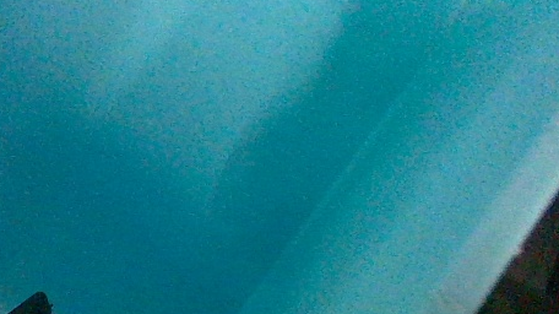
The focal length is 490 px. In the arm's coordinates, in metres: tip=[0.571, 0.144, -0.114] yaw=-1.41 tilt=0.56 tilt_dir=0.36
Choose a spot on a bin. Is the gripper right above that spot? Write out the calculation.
Bin: pixel (115, 142)
Spot straight below the gripper: (262, 277)
Gap right in the image ≈ -0.048 m
Gap up in the image ≈ 0.041 m
Image right, in the arm's axes = (cos(yaw), sin(yaw)) = (cos(-1.41), sin(-1.41)) = (0.160, -0.987)
Image up, in the arm's axes = (-sin(yaw), cos(yaw)) = (0.987, 0.160)
Move = gap right · image right + gap up · image up = -0.048 · (0.160, -0.987) + 0.041 · (0.987, 0.160) = (0.033, 0.054) m
Target = tip + move = (0.571, 0.144) + (0.033, 0.054) = (0.604, 0.198) m
Length of the move = √(0.033² + 0.054²) = 0.063 m
Lined up (within 0.02 m)? 0.063 ≥ 0.02, so no
